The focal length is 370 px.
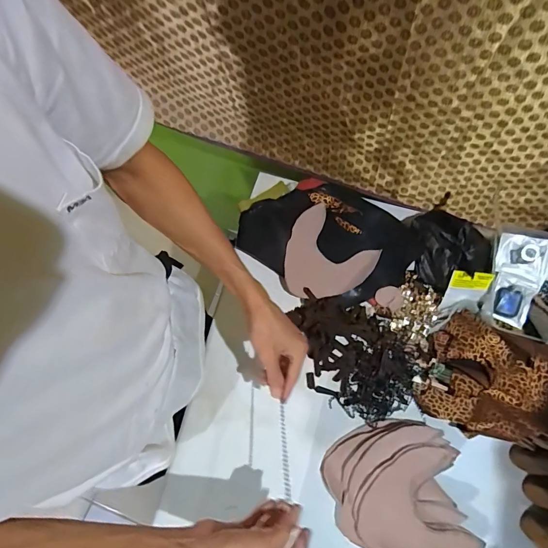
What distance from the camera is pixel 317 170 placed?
85.7 cm

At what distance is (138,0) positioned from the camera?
23.25 inches

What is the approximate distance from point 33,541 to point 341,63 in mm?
717

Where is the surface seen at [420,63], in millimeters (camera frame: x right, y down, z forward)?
(212, -305, 538)

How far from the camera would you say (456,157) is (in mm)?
693

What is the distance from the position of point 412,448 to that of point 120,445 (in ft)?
1.496

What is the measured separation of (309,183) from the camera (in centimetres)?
76.1

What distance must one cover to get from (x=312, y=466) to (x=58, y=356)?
484 mm

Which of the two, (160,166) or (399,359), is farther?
(399,359)

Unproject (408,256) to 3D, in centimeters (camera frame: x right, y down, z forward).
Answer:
(24.1, -3.1, 66.8)

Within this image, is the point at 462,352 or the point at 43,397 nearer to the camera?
the point at 43,397

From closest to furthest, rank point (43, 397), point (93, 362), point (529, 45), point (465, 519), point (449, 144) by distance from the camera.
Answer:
point (43, 397), point (93, 362), point (529, 45), point (465, 519), point (449, 144)

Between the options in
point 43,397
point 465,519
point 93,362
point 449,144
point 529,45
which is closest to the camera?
point 43,397

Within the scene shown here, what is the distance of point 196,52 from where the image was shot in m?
0.661

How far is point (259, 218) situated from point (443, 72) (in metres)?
0.368

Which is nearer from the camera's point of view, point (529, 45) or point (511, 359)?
point (529, 45)

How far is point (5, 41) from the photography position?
0.715 ft

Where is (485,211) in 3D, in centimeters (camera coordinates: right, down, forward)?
(45.2, -13.4, 79.5)

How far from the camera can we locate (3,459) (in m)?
0.238

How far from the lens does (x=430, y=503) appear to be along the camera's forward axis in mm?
590

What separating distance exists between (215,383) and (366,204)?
435 millimetres

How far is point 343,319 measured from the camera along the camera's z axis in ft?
2.209

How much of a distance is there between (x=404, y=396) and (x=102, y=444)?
0.493 meters
